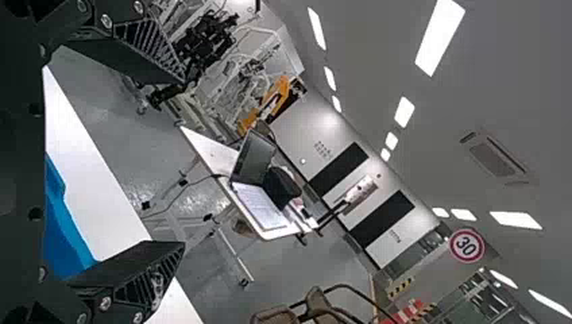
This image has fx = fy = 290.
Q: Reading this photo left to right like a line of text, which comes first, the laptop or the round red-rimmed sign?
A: the laptop
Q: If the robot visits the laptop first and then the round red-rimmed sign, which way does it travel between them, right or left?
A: right
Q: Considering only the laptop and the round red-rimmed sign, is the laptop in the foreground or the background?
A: the foreground
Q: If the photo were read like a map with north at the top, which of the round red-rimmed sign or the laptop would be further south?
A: the round red-rimmed sign
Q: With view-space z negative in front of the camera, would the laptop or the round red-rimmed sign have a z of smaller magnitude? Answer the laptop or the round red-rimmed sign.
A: the laptop
